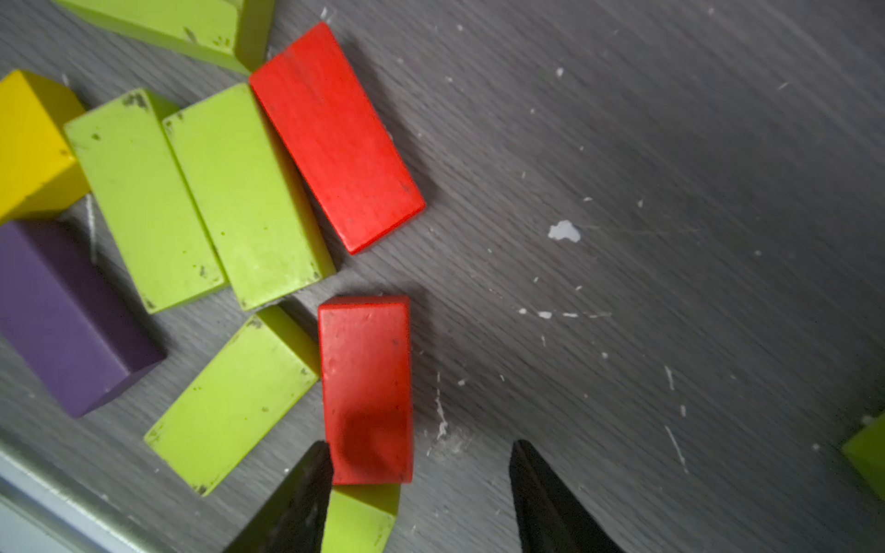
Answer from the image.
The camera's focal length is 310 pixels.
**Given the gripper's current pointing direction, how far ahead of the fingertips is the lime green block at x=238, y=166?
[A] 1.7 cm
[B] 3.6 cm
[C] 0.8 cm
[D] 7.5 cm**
[B] 3.6 cm

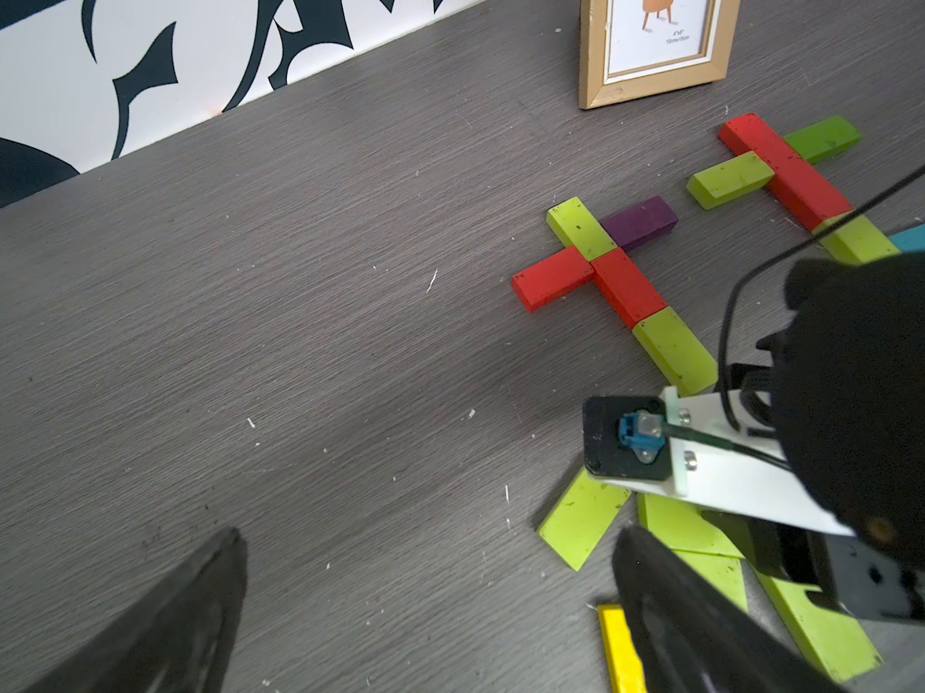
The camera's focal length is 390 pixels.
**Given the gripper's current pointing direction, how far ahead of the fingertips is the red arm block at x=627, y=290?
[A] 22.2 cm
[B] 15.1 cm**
[A] 22.2 cm

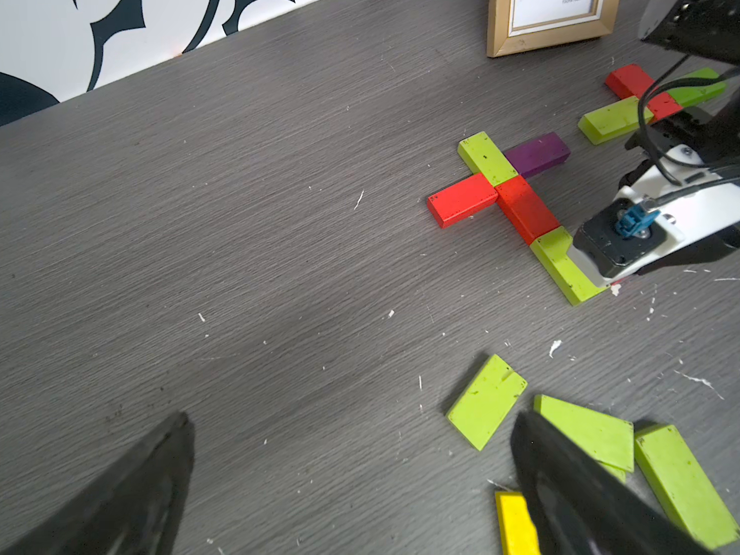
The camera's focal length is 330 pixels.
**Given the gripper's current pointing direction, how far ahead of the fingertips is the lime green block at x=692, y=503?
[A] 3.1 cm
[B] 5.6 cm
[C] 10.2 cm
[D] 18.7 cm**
[B] 5.6 cm

